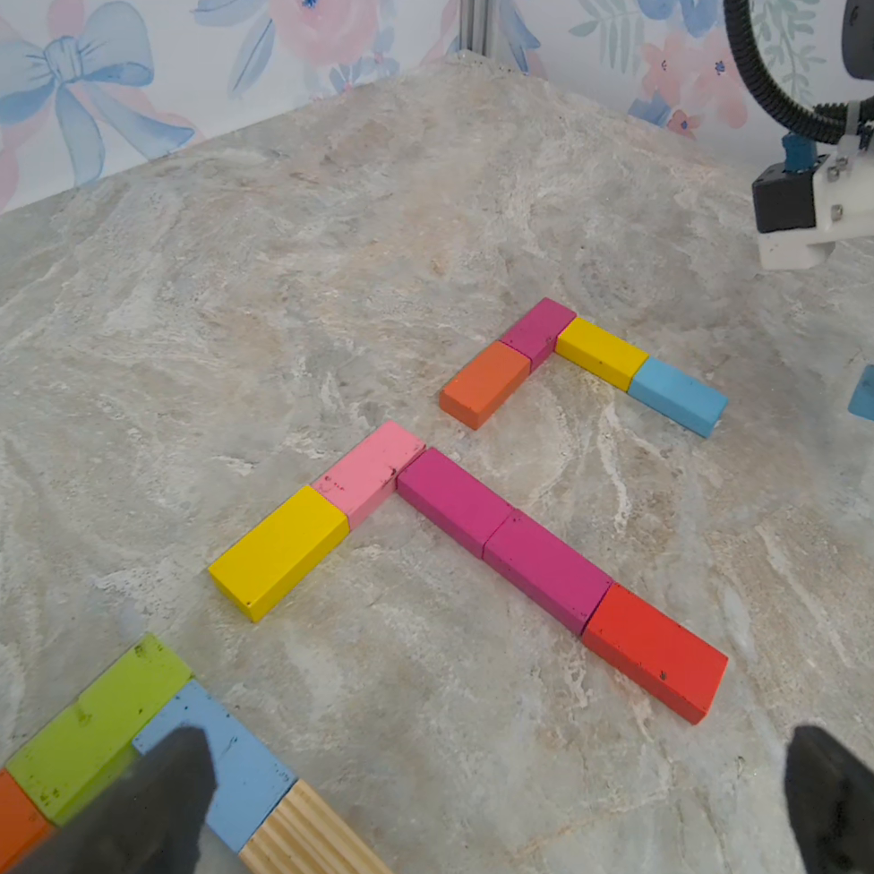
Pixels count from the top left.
Along where the gripper points, the separation between its tips and the wooden block located at [312, 862] is 6.0 cm.
In this camera frame, the fingers aim at the wooden block located at [312, 862] once they move down.
Relative to the end effector, the wood block located at [647, 646] falls on the right.
The blue block located at [253, 781] sits 18.1 cm from the gripper's fingertips.
Moving straight along its axis, the tool tip reaches the level of the wood block located at [647, 646] after 13.6 cm.
The arm's lateral step to align the jaws with the wooden block located at [312, 862] is 6.6 cm to the left.
